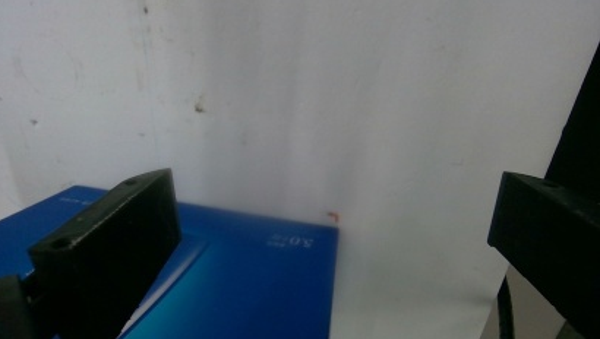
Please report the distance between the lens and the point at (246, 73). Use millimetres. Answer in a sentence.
The point at (246, 73) has a depth from the camera of 228 mm.
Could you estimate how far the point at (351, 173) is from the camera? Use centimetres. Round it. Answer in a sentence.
The point at (351, 173) lies at roughly 24 cm from the camera.
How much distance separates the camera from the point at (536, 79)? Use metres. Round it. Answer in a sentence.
From where the picture was taken, the point at (536, 79) is about 0.20 m away.
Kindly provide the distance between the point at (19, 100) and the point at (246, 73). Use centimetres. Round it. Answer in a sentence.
A string stretched from the point at (19, 100) to the point at (246, 73) would measure 20 cm.
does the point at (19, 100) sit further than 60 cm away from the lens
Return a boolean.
false
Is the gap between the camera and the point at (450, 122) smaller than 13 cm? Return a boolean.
false
